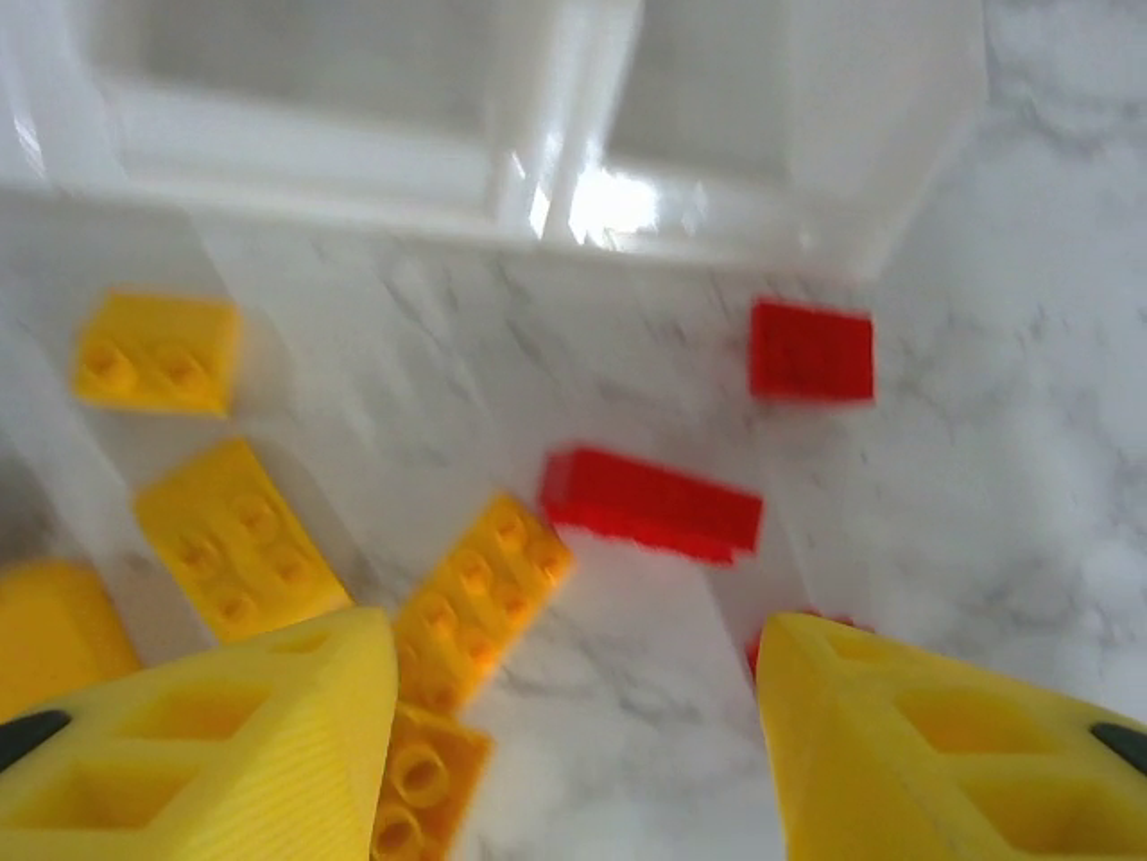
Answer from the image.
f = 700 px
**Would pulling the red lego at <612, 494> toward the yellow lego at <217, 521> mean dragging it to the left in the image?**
yes

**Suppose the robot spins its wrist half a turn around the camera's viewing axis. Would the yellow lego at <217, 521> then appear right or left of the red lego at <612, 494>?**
right

